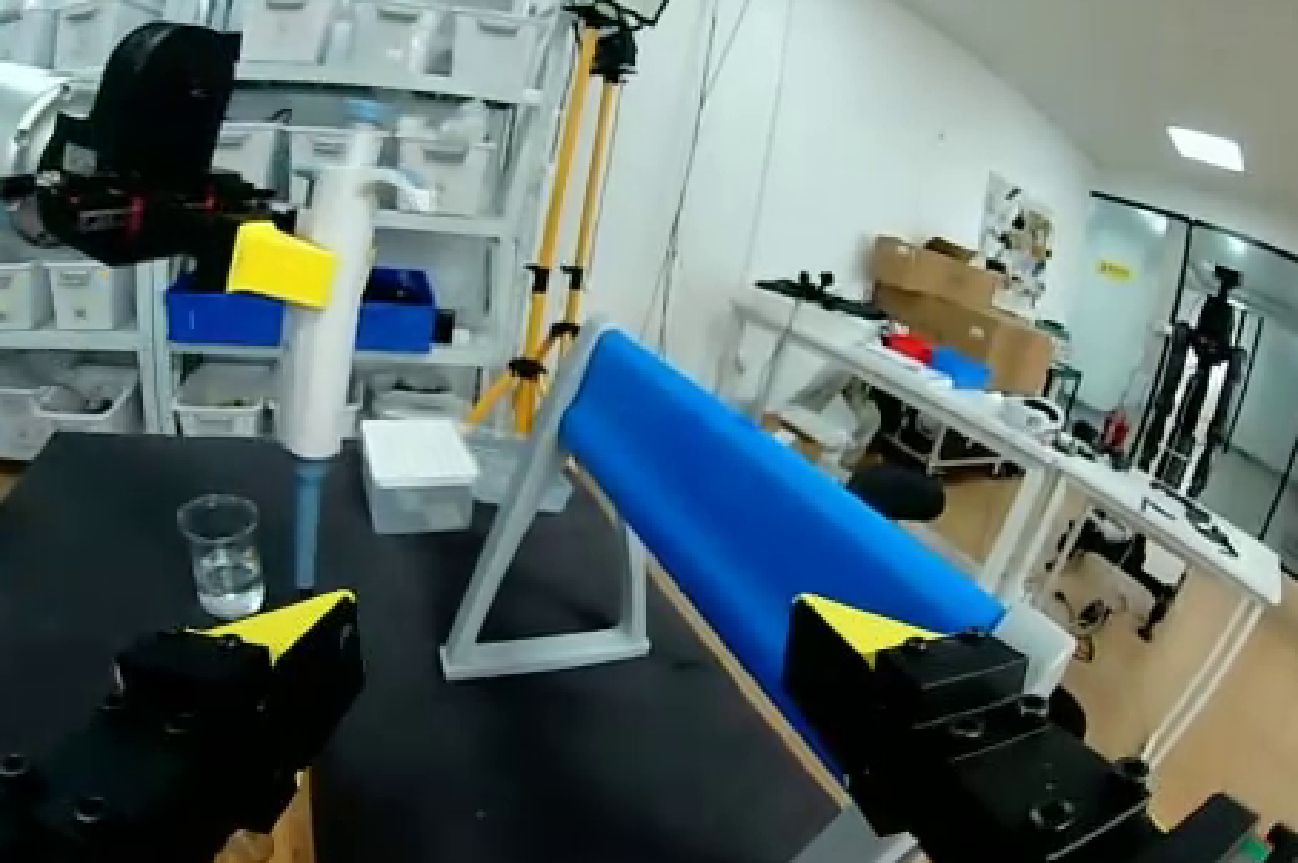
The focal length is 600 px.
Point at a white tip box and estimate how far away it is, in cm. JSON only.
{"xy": [418, 472], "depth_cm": 56.3}
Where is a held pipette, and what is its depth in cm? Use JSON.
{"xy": [313, 335], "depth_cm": 21.9}
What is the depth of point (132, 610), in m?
0.37
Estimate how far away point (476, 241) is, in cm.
230.7
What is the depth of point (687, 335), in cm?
284.2
